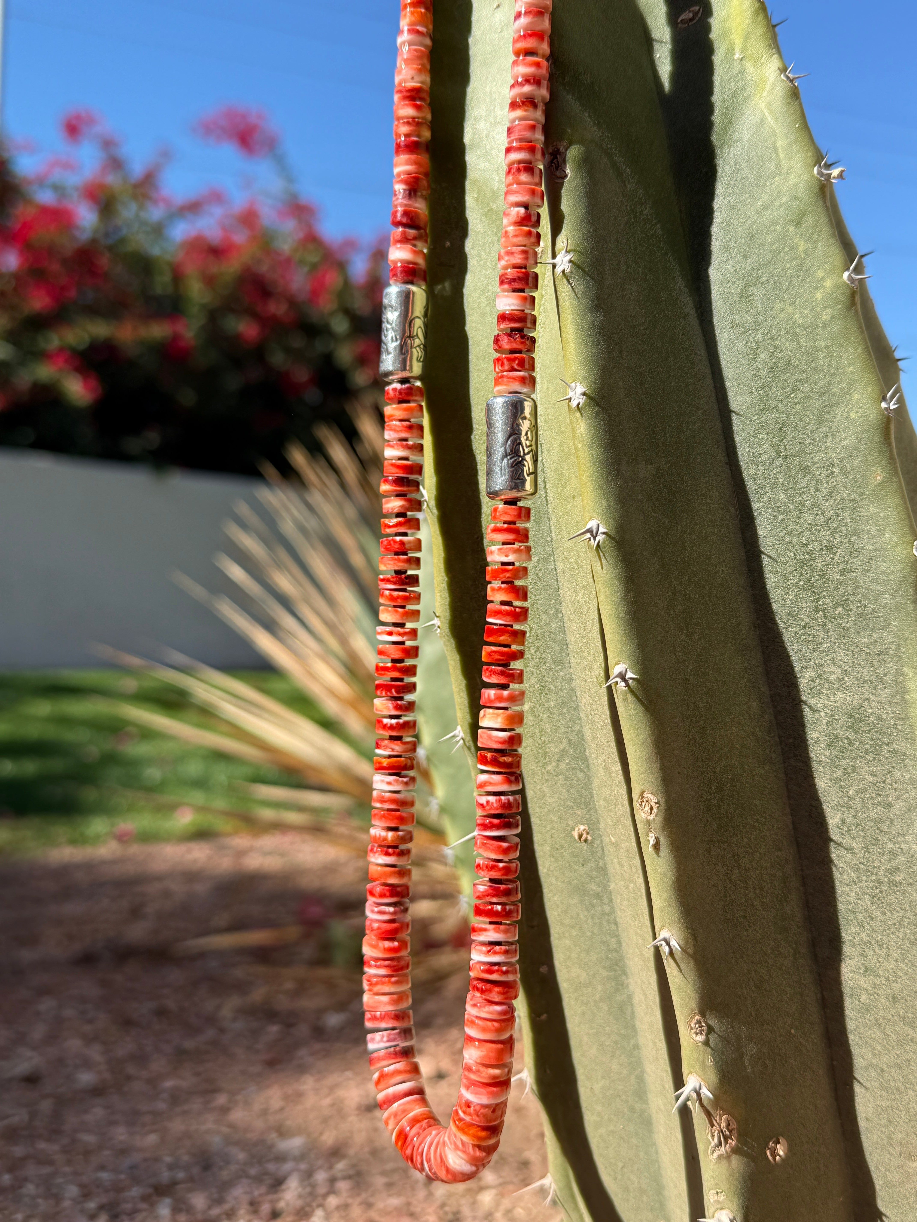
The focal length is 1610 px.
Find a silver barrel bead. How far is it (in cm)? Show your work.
Location: (511, 447)
Edges: (511, 395), (511, 500)
Apparent span = 500 - 395 = 105 px
Actual span ≈ 2.1 cm
Distance from the camera = focal length * actual span / apparent span = 1610 * 2.1 / 105 = 32.2 cm
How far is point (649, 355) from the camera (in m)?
0.320
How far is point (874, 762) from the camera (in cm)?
31.8
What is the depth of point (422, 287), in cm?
34.7
